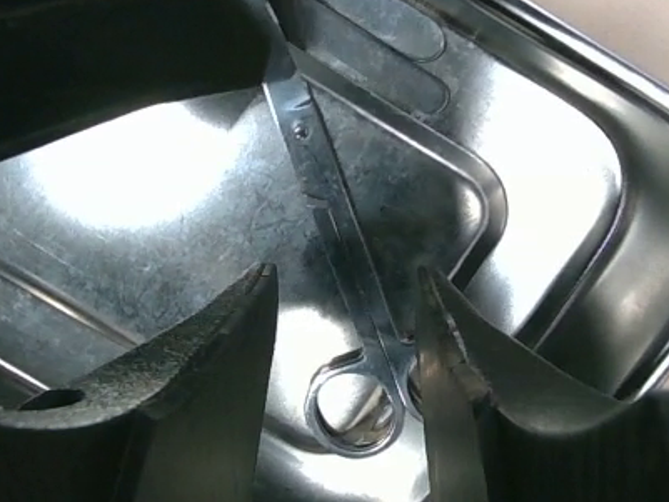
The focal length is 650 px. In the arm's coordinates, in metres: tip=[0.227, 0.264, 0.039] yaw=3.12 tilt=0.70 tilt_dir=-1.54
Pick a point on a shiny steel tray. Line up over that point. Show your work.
Shiny steel tray: pixel (513, 160)
Going straight down, the gripper lands at: (350, 259)
Error right in the picture ≈ 0.041 m
Error up in the picture ≈ 0.027 m
Picture right, in the arm's axes = (cos(yaw), sin(yaw)) = (cos(3.12), sin(3.12)) = (-1.000, 0.022)
Picture up, in the arm's axes = (-sin(yaw), cos(yaw)) = (-0.022, -1.000)
Move = error right × picture right + error up × picture up = 0.041 × (-1.000, 0.022) + 0.027 × (-0.022, -1.000) = (-0.042, -0.026) m
Goal = tip + move = (0.227, 0.264) + (-0.042, -0.026) = (0.185, 0.238) m
Length of the move = √((-0.042)² + (-0.026)²) = 0.049 m
Already lined up (within 0.02 m)? 0.049 ≥ 0.02, so no
